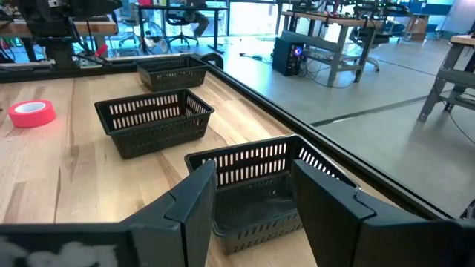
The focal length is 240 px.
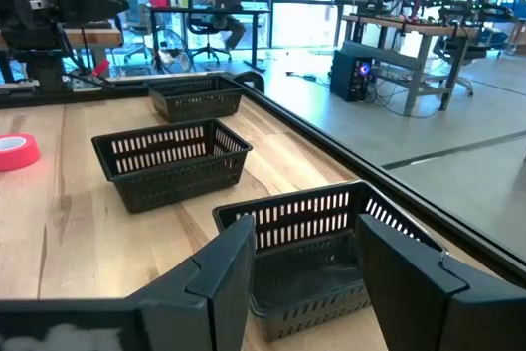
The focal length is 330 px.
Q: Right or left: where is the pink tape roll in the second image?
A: left
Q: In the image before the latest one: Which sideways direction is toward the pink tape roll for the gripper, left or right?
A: left
